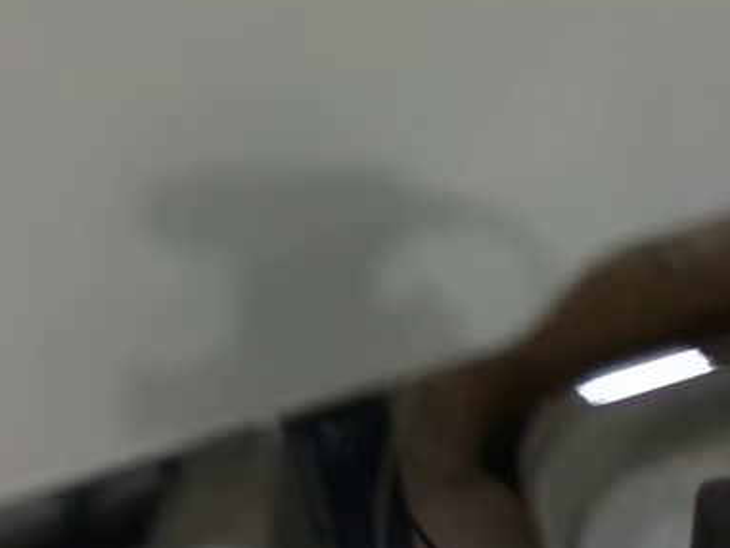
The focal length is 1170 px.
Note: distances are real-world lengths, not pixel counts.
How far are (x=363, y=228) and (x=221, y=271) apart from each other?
0.057m

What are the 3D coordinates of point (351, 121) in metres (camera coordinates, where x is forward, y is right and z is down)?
(0.455, -0.005, -0.059)

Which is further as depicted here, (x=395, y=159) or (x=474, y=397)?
(x=474, y=397)

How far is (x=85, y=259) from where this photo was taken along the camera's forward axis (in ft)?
1.498

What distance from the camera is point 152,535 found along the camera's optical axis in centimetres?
90.8

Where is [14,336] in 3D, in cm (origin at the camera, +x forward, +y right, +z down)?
(45.8, -13.3, 2.4)

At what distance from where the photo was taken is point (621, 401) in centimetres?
91.5

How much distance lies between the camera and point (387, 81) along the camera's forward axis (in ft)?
1.489

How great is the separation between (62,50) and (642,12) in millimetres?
221

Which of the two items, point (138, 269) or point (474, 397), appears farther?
point (474, 397)

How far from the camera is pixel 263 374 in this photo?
462 millimetres

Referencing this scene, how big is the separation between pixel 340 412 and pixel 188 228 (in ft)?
2.529

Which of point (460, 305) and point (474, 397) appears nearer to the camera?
point (460, 305)

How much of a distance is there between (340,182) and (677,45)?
14.2 cm

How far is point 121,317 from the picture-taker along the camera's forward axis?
1.506ft

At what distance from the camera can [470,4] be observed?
45.2cm

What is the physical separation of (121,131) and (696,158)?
0.731 ft

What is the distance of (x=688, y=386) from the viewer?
0.902m

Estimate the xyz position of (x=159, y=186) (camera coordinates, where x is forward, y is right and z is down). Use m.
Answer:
(0.455, -0.078, -0.033)

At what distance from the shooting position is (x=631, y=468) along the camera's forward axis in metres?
0.769

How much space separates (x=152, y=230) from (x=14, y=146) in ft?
0.193
